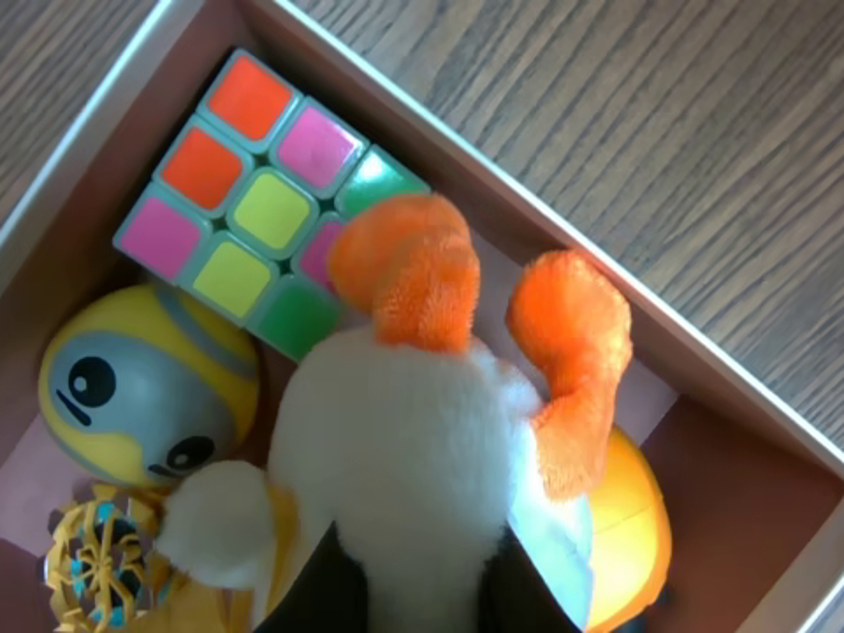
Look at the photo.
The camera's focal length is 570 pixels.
The z-distance from the camera to the yellow ball @ <148, 389> is 144 millimeters.
The real width of the colored cube @ <250, 102> is roughly 18 millimeters.
